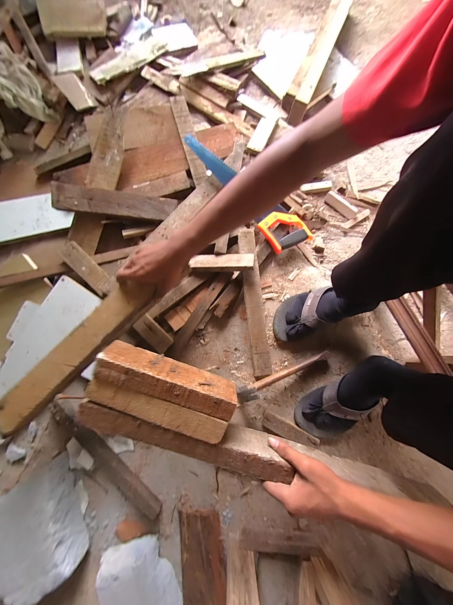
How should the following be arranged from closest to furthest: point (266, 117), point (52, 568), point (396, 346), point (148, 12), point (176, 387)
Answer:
point (176, 387)
point (52, 568)
point (396, 346)
point (266, 117)
point (148, 12)

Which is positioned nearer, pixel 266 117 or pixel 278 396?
pixel 278 396

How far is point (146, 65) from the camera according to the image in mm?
677

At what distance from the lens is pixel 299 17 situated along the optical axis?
34.14 inches

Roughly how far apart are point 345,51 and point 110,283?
4.113 ft

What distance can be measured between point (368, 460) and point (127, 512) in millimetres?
574

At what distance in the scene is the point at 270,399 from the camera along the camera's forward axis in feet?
1.693

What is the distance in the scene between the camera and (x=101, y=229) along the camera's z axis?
1.840 ft

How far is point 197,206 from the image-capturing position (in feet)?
1.858

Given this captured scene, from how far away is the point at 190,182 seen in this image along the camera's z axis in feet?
2.067

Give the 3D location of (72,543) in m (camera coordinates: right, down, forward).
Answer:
(-0.325, 0.508, 0.431)

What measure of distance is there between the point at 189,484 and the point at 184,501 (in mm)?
30

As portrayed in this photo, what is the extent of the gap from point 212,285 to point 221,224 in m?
0.217

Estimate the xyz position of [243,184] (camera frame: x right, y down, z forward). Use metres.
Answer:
(0.026, -0.176, 0.305)

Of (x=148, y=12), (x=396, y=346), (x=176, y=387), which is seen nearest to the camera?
(x=176, y=387)

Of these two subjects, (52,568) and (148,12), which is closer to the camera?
(52,568)

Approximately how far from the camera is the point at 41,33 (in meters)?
0.723

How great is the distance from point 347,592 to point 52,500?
588 mm

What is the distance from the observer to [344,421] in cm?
46.5

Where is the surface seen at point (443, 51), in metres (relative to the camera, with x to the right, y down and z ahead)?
(0.158, -0.182, 0.149)

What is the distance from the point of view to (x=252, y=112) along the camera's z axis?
2.416ft

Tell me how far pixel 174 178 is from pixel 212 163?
0.401ft

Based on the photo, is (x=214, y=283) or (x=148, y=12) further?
(x=148, y=12)
